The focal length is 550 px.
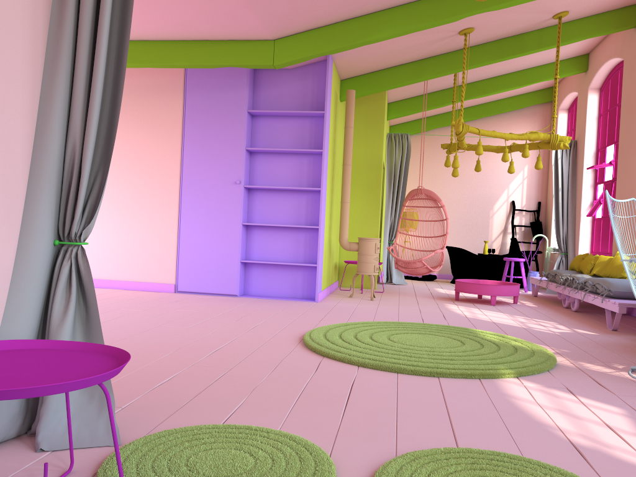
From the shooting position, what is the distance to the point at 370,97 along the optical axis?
8.83 meters

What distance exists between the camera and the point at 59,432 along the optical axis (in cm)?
209

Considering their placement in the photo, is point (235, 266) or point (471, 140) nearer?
point (235, 266)

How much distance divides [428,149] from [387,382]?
9.37 metres

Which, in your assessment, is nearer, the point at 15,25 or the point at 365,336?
the point at 15,25

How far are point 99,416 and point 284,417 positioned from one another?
0.79 m

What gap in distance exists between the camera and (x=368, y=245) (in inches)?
289

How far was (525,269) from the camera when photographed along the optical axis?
34.3ft

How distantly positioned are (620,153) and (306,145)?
446cm

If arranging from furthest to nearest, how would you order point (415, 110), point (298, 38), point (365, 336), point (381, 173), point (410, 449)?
point (415, 110)
point (381, 173)
point (298, 38)
point (365, 336)
point (410, 449)

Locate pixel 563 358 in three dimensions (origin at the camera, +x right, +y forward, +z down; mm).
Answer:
(1846, 4140, 856)

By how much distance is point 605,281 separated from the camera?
611cm

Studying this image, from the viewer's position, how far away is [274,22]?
559 centimetres

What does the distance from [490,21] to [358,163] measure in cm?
292

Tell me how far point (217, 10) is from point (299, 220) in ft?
8.92

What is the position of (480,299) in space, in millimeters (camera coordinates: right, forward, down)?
(2382, 8079, 804)

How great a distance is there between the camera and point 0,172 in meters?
2.05

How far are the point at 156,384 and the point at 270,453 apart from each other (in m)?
1.12

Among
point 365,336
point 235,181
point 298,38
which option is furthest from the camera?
point 235,181

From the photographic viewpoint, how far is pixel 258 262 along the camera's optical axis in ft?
22.6

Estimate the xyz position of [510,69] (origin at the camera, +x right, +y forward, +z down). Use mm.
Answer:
(3252, 9319, -2961)

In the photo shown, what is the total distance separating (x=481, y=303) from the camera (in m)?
7.60

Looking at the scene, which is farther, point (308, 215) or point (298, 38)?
point (308, 215)
